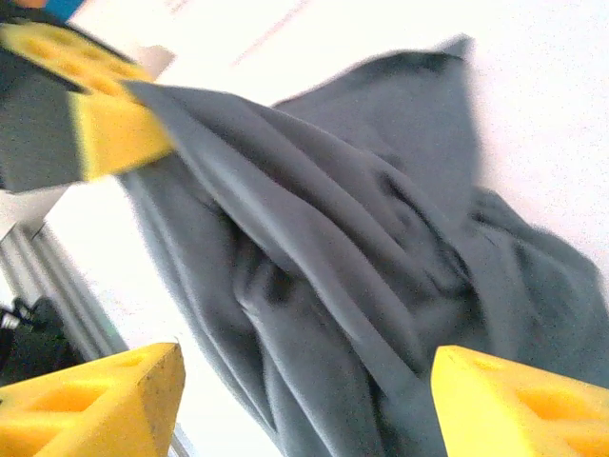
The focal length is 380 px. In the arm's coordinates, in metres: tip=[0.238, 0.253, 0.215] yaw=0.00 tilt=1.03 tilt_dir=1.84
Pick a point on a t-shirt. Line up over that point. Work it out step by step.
T-shirt: at (362, 257)
Where the gripper would land: (425, 407)
Offset right in the image ≈ -0.003 m
Offset up in the image ≈ 0.058 m
Image right, in the arm's axes = (cos(yaw), sin(yaw)) = (cos(0.00), sin(0.00)) = (1.000, 0.000)
Image up, in the arm's axes = (-sin(yaw), cos(yaw)) = (0.000, 1.000)
Move = offset right × image right + offset up × image up = -0.003 × (1.000, 0.000) + 0.058 × (0.000, 1.000) = (-0.003, 0.058) m
New position = tip + move = (0.238, 0.253) + (-0.003, 0.058) = (0.235, 0.311) m
Distance to move = √((-0.003)² + 0.058²) = 0.058 m
Lined up already (within 0.02 m)? 0.058 ≥ 0.02, so no
